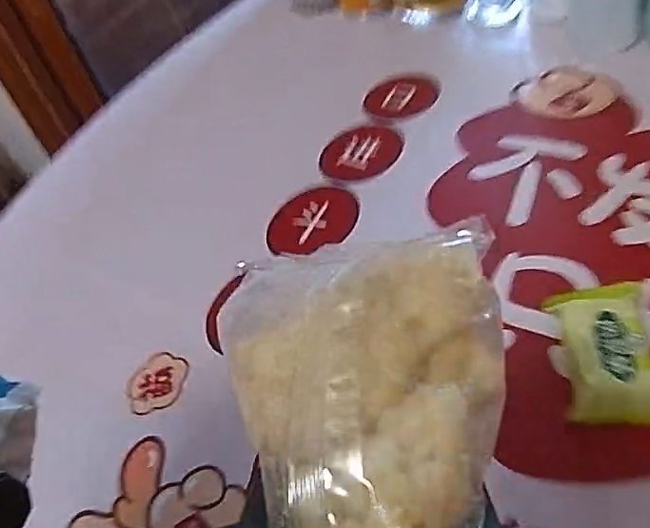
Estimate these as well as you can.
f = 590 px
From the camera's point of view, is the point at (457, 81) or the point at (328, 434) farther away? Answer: The point at (457, 81).
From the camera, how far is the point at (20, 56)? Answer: 1.020 m.
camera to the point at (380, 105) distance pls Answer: 0.420 m.
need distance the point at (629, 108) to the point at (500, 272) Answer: 0.177 m.
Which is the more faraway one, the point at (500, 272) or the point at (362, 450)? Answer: The point at (500, 272).
